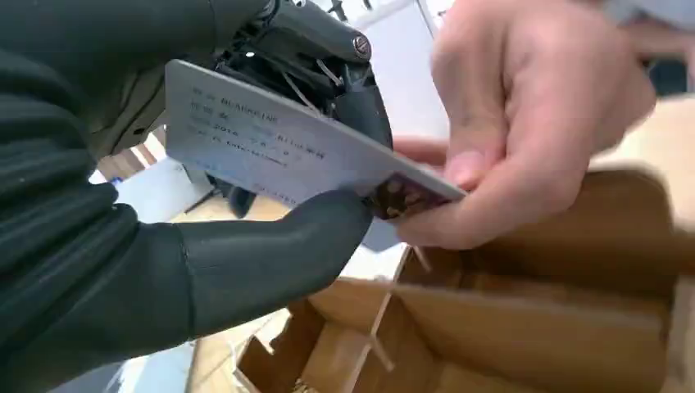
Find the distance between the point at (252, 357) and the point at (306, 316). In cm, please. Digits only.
4.5
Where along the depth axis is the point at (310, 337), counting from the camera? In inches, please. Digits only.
9.9
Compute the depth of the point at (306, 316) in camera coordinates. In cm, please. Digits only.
25.0
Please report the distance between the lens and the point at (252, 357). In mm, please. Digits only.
221
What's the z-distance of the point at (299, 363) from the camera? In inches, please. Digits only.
9.5
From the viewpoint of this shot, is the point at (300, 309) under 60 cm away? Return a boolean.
true
